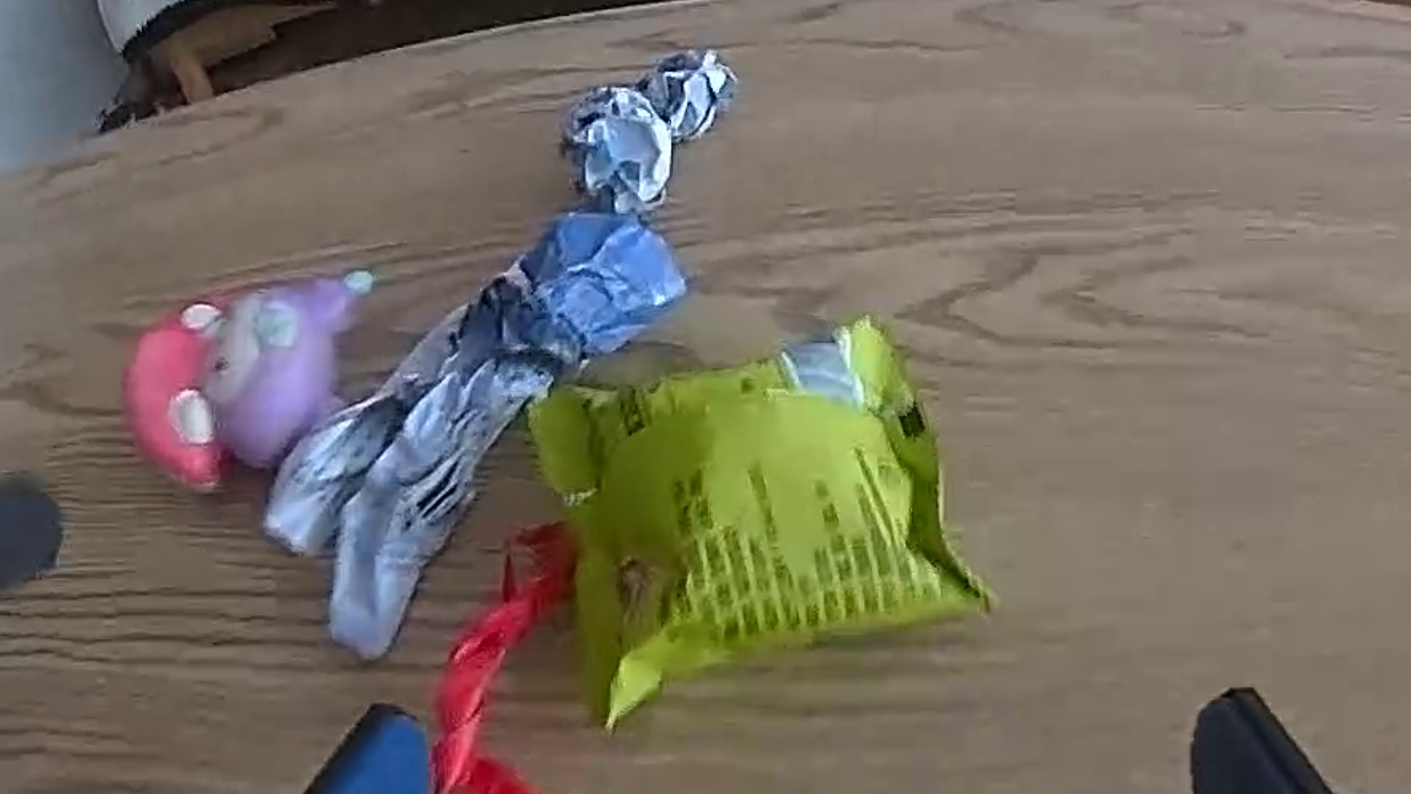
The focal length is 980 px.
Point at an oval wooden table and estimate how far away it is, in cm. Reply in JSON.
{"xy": [1292, 439], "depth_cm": 23.1}
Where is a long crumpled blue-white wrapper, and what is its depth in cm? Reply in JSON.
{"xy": [480, 404], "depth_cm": 23.5}
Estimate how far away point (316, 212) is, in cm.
34.1
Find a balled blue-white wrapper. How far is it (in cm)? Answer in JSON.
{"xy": [652, 123], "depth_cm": 28.6}
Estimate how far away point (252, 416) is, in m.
0.23
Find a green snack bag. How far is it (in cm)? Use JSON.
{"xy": [761, 496], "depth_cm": 19.0}
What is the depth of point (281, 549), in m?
0.24
